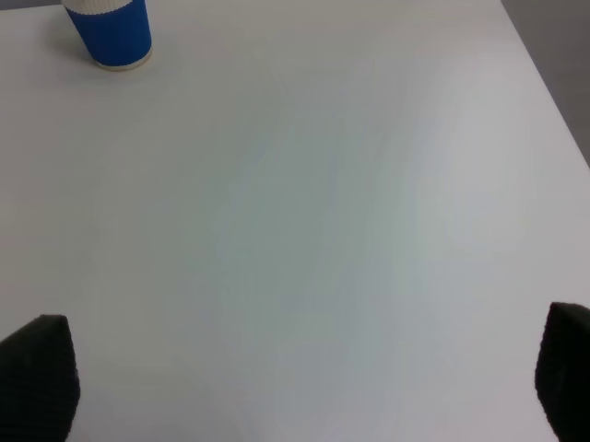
For this image, is the camera closer to the spot at column 199, row 370 or not, when compared with the blue-sleeved paper cup @ column 111, row 32? Return JSON. -> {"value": true}
i need the depth for the spot at column 564, row 202
I need it in inches. Return JSON. -> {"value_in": 15.6}
Depth-wise, the spot at column 95, row 309 or the spot at column 232, row 142: which comes first? Return JSON. -> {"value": "spot at column 95, row 309"}
distance from camera to the spot at column 98, row 239 in inches? Return JSON. -> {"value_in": 15.5}
How far away from the viewer does the spot at column 283, row 100 sit in inches? Return JSON. -> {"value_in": 18.9}
